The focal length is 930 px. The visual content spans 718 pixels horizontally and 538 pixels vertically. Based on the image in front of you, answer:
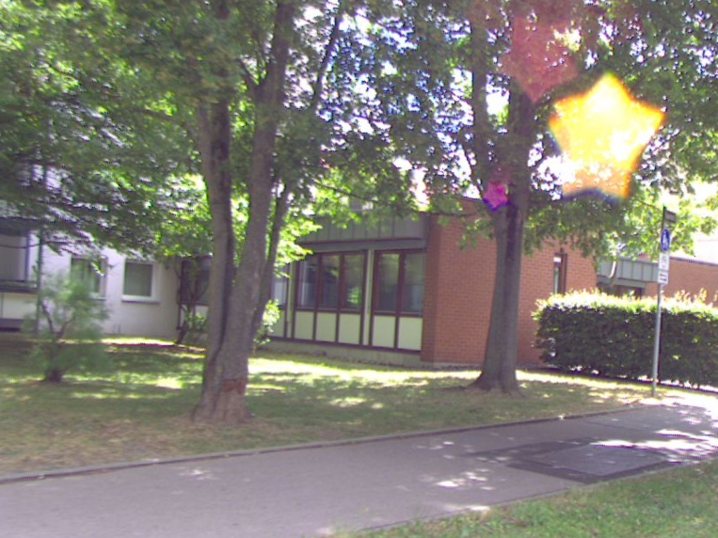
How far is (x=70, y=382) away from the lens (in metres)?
13.7

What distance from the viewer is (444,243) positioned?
20.8 m

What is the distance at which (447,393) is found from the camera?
14.7 m

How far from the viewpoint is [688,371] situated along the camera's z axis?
60.4ft

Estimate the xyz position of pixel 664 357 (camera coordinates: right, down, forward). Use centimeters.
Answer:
(633, 176, 1875)

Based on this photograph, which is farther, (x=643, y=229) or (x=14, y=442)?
(x=643, y=229)

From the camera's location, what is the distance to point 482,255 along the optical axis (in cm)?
2145

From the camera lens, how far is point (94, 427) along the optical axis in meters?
9.68

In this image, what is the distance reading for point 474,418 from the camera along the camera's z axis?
474 inches

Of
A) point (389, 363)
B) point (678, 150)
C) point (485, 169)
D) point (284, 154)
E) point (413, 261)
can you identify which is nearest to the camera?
point (284, 154)

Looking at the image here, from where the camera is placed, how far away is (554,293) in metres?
21.2

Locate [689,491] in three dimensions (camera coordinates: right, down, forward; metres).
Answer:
(2.88, 1.86, 7.80)

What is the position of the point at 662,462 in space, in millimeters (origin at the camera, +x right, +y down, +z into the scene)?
(2998, 1820, 8860)

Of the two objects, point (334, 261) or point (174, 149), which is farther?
point (334, 261)

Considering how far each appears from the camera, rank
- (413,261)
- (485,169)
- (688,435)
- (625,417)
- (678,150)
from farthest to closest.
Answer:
(413,261)
(678,150)
(625,417)
(688,435)
(485,169)

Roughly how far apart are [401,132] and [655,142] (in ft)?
30.2

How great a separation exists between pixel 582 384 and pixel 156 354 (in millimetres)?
8887

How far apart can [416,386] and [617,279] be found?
16283mm

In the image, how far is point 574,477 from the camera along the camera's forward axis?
8.00 metres

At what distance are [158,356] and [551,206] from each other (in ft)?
28.1

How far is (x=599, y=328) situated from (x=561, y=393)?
551 cm

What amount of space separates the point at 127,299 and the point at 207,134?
21.0 metres
